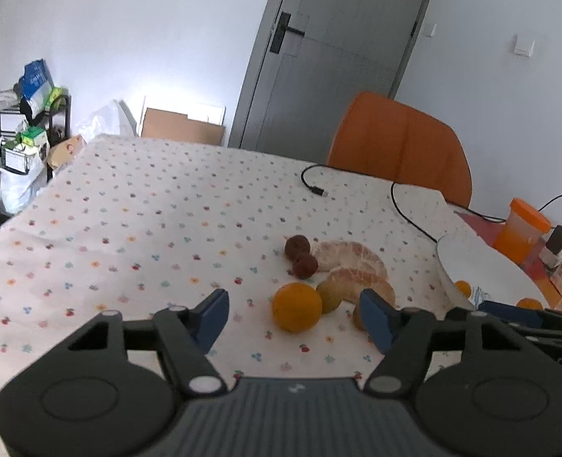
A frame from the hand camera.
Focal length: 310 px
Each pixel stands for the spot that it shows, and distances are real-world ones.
From point column 442, row 96 to point column 106, row 120 it is 166 centimetres.
Weighing point column 140, row 439 against point column 186, row 40 for camera distance, the nearer is point column 140, row 439.
Point column 175, row 28 has a depth from the camera of 128 centimetres.
Point column 418, row 84 sits 144 centimetres from the camera.
